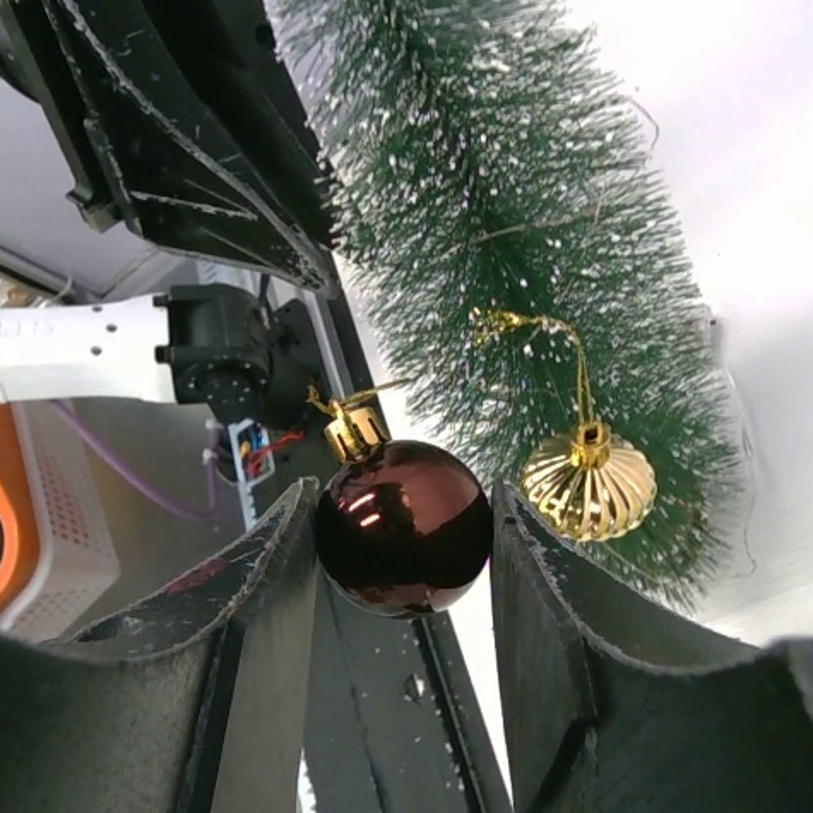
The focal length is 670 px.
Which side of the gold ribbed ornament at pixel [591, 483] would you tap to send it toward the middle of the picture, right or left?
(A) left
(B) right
B

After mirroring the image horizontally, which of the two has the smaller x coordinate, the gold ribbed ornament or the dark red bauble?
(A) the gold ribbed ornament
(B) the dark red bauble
A

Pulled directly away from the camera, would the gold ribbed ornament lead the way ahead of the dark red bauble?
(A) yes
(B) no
A

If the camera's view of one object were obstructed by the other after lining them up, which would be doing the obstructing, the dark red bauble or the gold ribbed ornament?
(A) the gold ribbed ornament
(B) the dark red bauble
B

